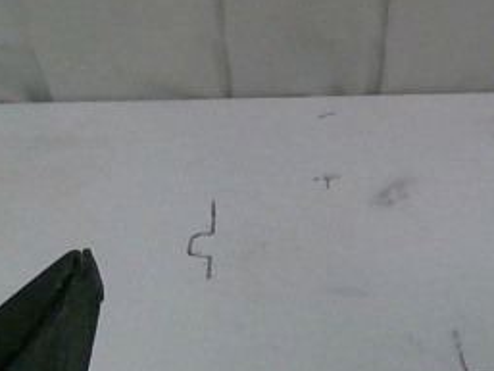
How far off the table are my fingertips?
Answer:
The drop is 254 millimetres.
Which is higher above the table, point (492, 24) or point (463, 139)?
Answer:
It's point (492, 24).
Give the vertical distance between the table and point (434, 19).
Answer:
It's 79 millimetres up.
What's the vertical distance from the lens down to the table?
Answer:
It's 325 millimetres up.
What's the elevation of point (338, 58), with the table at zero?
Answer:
Its height is 43 millimetres.
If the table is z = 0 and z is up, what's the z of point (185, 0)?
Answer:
It's 98 millimetres up.
